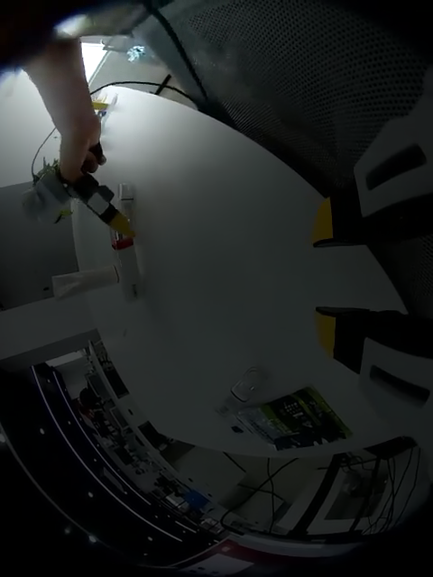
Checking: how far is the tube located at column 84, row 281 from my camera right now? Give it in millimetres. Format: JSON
{"result_mm": 304}

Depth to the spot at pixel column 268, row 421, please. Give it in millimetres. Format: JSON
{"result_mm": 221}

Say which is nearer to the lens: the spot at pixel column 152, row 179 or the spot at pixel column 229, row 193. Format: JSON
{"result": "spot at pixel column 229, row 193"}

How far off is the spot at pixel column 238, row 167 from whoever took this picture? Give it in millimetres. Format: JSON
{"result_mm": 179}

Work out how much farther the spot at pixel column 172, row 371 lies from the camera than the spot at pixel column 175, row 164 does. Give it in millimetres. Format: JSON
{"result_mm": 126}

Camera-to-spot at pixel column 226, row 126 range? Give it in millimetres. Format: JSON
{"result_mm": 173}

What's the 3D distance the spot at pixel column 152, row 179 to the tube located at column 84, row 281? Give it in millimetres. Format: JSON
{"result_mm": 239}

